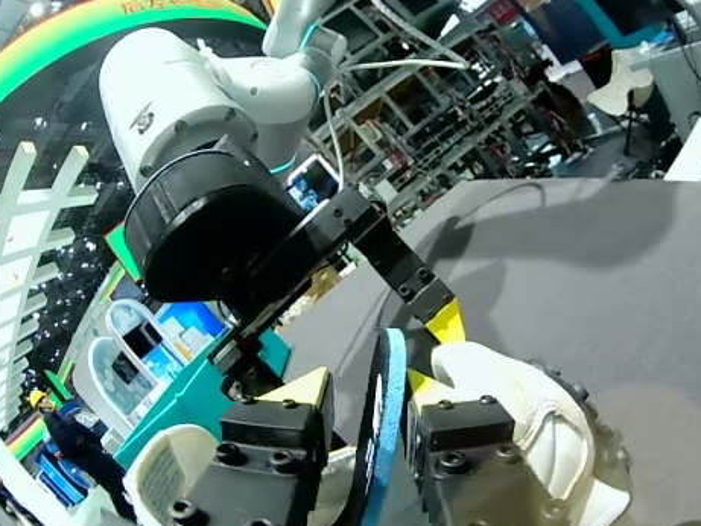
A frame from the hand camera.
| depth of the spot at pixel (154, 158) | 16.0 centimeters. |
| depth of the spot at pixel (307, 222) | 15.8 centimeters. |
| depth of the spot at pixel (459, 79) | 228.5 centimeters. |
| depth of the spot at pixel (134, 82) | 16.6 centimeters. |
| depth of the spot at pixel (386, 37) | 193.1 centimeters. |
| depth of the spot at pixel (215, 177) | 11.0 centimeters. |
